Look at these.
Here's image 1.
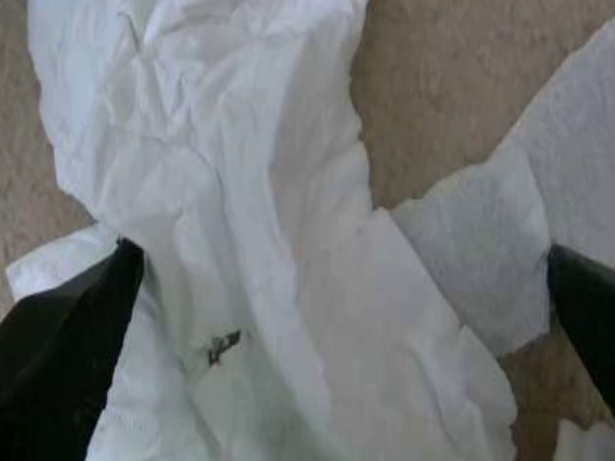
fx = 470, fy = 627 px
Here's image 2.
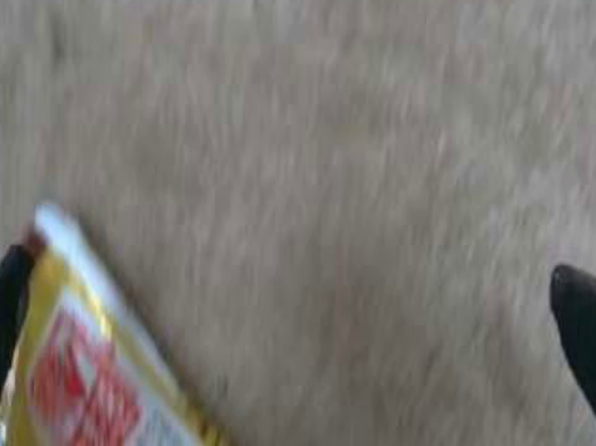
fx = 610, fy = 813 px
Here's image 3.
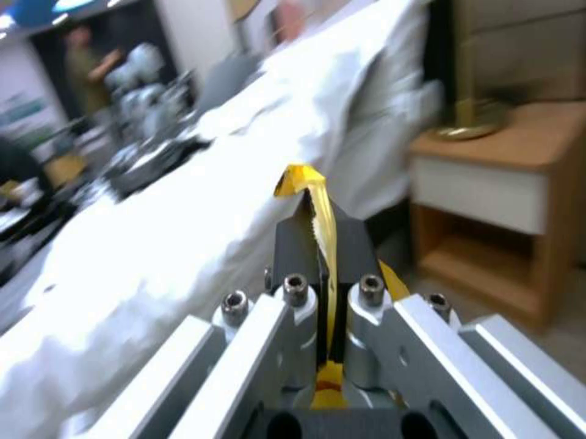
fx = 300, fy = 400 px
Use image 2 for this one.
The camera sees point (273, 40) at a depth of 173 mm.
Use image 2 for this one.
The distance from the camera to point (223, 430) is 157 mm.
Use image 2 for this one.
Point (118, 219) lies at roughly 157 mm from the camera.
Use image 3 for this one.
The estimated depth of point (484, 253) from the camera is 1090 mm.
